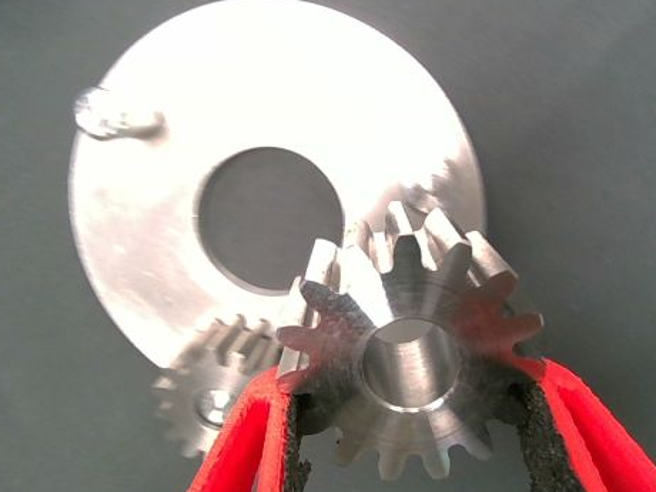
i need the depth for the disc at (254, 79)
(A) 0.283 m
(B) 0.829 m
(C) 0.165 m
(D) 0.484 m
C

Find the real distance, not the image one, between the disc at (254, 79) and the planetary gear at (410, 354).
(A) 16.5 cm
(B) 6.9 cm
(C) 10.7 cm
C

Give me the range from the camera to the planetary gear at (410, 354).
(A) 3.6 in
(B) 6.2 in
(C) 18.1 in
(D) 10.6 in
A

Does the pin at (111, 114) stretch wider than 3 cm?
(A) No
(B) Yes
A

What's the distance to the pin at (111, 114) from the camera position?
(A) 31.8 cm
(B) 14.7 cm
B

